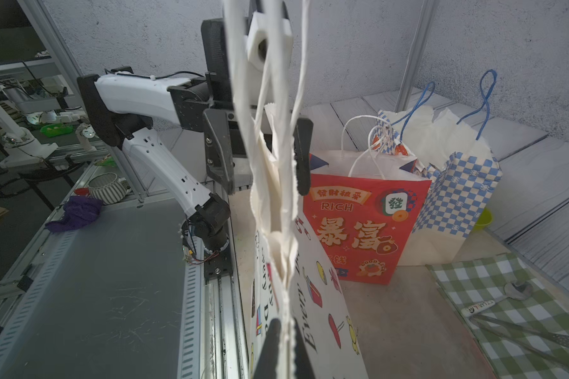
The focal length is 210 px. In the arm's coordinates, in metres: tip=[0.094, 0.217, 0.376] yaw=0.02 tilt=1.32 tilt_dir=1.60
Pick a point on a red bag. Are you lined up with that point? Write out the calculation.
Red bag: pixel (361, 213)
Going straight down, the gripper lands: below the picture
Gap right in the picture ~ 0.131 m
Gap up in the picture ~ 0.244 m
Picture right, in the arm's axes = (cos(yaw), sin(yaw)) = (cos(0.02), sin(0.02)) = (1.000, 0.020)
Picture up, in the arm's axes = (-sin(yaw), cos(yaw)) = (-0.020, 1.000)
Move = gap right * picture right + gap up * picture up = 0.131 * (1.000, 0.020) + 0.244 * (-0.020, 1.000) = (0.126, 0.247) m
Target = tip + move = (0.094, 0.217) + (0.126, 0.247) = (0.220, 0.464) m
Length of the move = sqrt(0.126**2 + 0.247**2) = 0.277 m
Lined up (within 0.02 m)? 0.277 >= 0.02, so no
